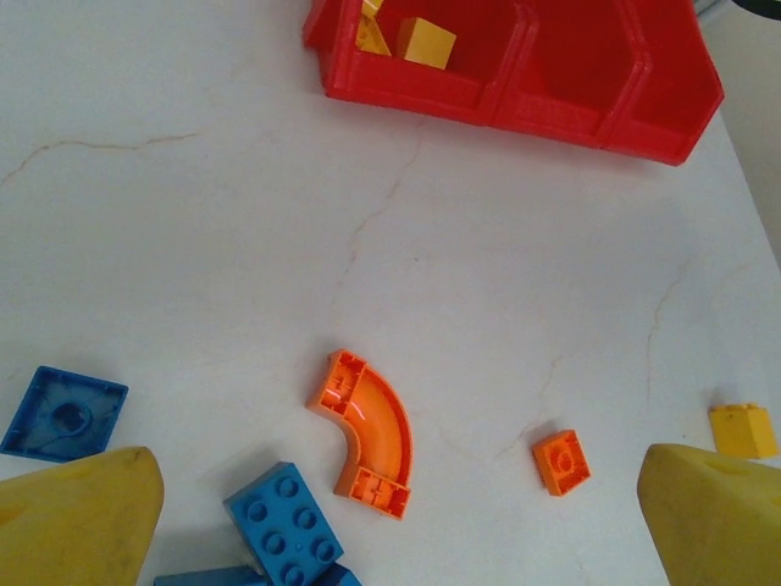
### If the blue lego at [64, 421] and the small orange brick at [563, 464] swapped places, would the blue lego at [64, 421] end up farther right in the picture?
yes

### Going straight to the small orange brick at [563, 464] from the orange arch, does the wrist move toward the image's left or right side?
right

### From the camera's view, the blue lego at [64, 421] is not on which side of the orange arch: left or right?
right

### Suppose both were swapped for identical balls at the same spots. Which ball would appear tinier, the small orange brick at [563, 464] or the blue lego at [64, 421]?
the small orange brick

